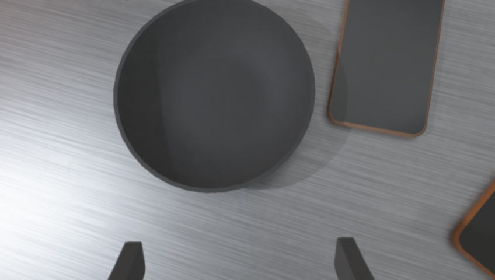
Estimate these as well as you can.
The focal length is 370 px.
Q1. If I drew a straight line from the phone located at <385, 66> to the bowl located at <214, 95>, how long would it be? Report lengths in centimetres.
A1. 12.9 centimetres

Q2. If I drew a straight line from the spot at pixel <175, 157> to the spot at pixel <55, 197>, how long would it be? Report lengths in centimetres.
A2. 10.2 centimetres

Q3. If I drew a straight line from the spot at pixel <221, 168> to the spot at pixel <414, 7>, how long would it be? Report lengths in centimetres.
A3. 18.6 centimetres

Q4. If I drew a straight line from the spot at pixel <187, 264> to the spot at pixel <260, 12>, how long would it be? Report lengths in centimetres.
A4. 18.9 centimetres

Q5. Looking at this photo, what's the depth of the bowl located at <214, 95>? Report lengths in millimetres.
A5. 283 millimetres

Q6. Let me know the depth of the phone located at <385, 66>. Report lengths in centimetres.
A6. 27.1 centimetres

